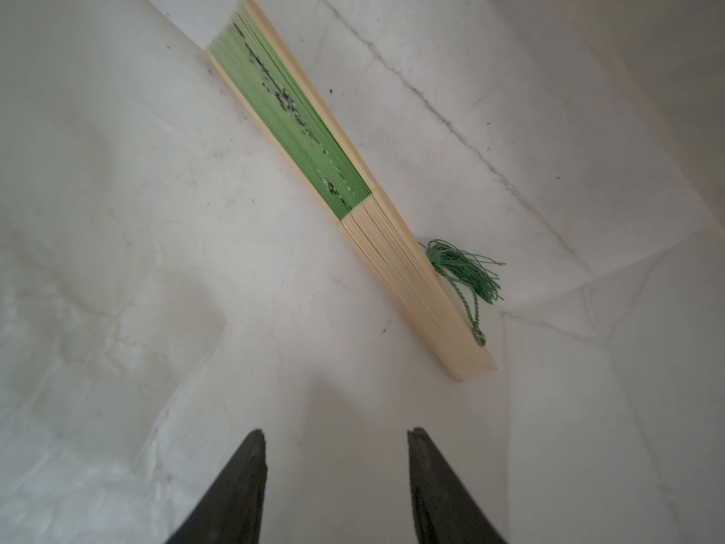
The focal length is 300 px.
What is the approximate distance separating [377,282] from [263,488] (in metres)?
0.129

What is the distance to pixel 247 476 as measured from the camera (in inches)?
2.87

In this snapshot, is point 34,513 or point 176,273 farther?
point 176,273

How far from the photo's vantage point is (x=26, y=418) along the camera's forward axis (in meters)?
0.076

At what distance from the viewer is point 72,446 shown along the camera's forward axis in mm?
84

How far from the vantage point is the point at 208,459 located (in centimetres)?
11.2

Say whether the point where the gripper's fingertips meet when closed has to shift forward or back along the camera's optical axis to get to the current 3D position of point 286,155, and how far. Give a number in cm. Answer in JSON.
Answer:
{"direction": "forward", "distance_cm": 5.5}

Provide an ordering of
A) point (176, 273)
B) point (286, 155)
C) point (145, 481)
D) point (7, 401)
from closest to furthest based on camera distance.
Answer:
point (7, 401)
point (145, 481)
point (176, 273)
point (286, 155)

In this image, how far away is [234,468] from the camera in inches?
2.89

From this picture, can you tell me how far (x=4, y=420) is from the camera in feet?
0.238

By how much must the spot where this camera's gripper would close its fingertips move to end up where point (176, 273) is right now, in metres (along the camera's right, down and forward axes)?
(-0.071, -0.050, 0.027)

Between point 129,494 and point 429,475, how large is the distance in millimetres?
94

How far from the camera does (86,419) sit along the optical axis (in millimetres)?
87

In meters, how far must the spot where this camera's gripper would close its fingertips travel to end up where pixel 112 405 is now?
0.076

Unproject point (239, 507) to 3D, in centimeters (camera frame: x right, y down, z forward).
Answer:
(-2.8, 5.0, 6.7)

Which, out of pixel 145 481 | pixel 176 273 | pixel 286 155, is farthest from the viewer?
pixel 286 155

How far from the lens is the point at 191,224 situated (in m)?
0.132

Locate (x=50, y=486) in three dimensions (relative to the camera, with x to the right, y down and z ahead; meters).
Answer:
(-0.087, 0.056, 0.078)

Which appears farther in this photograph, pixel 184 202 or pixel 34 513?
pixel 184 202

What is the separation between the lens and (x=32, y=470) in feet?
0.248

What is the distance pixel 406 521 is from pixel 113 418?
148mm

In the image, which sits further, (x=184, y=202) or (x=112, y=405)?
(x=184, y=202)

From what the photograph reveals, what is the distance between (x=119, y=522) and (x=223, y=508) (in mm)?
58

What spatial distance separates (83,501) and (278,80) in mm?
161

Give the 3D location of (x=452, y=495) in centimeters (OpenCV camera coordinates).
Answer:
(2.0, 4.6, 6.9)
